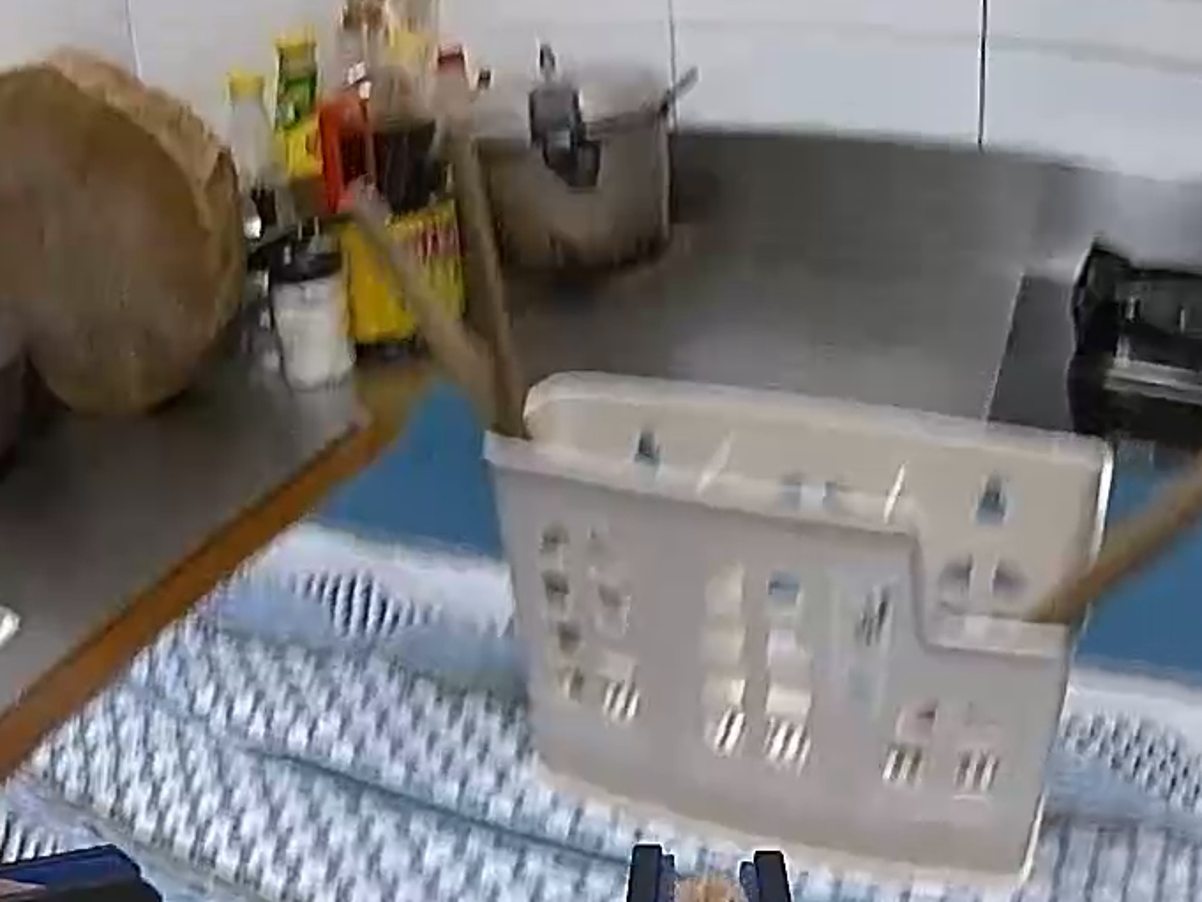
### Suppose a caption reads 'the white slotted utensil caddy near (768, 639) appears on the right side of the wooden chopping block near (73, 202)'. Is the caption in error?
no

### If you guide a person sharing the camera's view toward the wooden chopping block near (73, 202) by clock directions, with 12 straight ahead, is it closer to 3 o'clock or 9 o'clock?
9 o'clock

